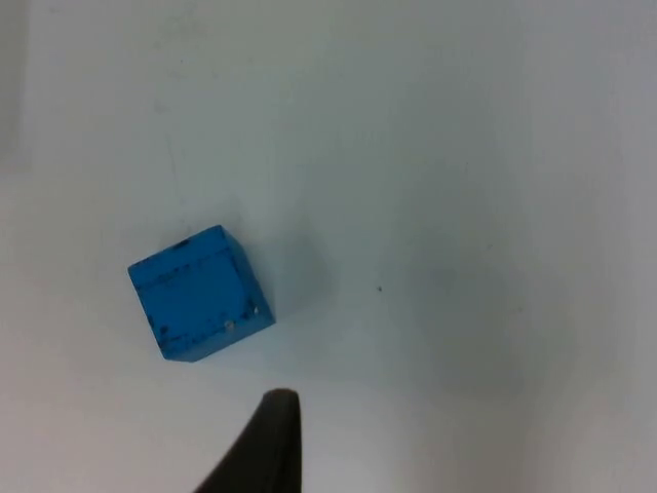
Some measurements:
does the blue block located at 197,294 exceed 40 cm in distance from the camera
No
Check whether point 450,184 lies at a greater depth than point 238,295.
Yes
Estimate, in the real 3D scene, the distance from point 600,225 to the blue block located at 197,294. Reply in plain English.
21.6 cm
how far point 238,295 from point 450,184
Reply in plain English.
~13.8 cm
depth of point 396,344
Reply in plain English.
That's 33.7 cm.
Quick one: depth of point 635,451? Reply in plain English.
It's roughly 31.6 cm from the lens.
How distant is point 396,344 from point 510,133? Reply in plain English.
The distance is about 13.6 cm.
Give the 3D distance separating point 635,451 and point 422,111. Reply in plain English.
21.3 cm
